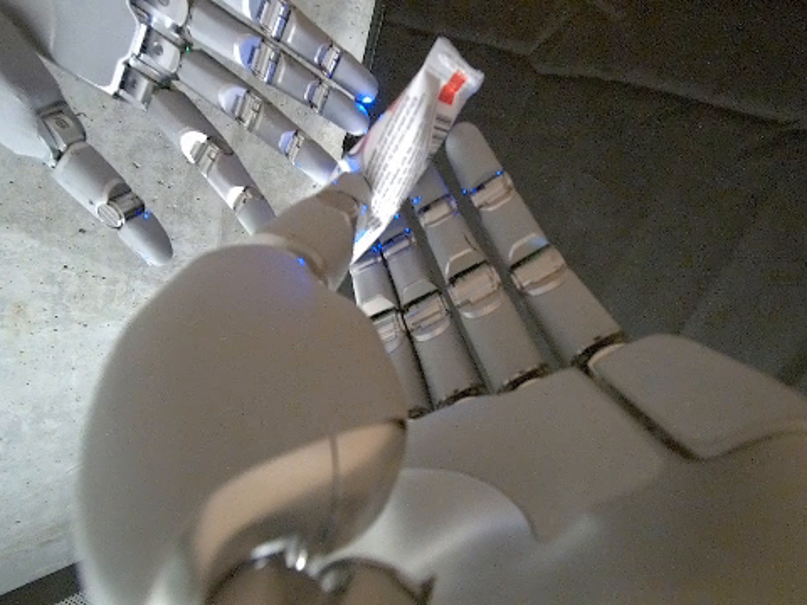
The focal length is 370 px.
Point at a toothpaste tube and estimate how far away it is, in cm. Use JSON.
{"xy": [390, 157], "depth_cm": 12.6}
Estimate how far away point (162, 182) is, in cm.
66.6
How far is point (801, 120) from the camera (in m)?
0.327
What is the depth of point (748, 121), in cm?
35.2
